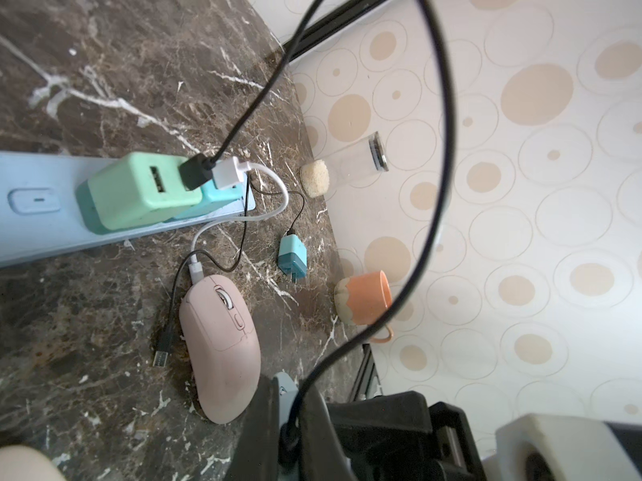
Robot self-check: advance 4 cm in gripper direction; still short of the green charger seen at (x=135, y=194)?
yes
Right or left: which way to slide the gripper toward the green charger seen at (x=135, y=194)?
Hmm, left.
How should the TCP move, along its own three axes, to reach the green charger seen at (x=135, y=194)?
Go 6.7 cm to the left, 5.1 cm up and 5.4 cm forward.
